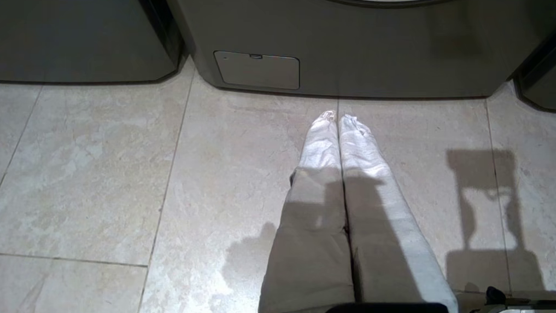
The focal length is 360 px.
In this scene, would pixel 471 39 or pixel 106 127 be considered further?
pixel 106 127

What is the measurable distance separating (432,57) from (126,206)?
2.096 feet

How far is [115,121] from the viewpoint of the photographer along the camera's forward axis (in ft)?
2.598

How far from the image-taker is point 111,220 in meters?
0.720

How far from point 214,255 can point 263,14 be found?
43.1cm

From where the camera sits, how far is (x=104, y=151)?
2.525 ft

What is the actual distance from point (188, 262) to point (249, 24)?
0.436 metres

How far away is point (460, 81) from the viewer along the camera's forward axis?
0.687 m

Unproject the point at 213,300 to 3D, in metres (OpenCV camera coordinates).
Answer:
(-0.113, 0.254, 0.654)

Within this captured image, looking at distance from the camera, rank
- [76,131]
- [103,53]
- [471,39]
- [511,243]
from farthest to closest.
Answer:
[76,131] > [103,53] > [511,243] > [471,39]

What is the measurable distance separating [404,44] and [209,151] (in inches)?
16.95

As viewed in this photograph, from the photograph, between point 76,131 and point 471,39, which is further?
point 76,131

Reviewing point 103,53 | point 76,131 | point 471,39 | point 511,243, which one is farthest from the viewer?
point 76,131

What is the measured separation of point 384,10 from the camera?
0.518m

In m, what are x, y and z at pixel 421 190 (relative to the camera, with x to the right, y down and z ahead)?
(0.284, 0.067, 0.696)

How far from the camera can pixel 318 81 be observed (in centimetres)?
71.7

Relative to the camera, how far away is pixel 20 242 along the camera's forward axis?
0.723 metres

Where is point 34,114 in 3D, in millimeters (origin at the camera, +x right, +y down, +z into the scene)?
(-522, -91, 809)

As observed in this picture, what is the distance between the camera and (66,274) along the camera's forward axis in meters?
0.691

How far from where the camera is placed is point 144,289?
67.0 cm

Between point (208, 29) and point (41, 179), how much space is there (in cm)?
46.5

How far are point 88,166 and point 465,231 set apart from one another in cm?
75.4

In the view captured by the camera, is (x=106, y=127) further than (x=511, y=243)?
Yes
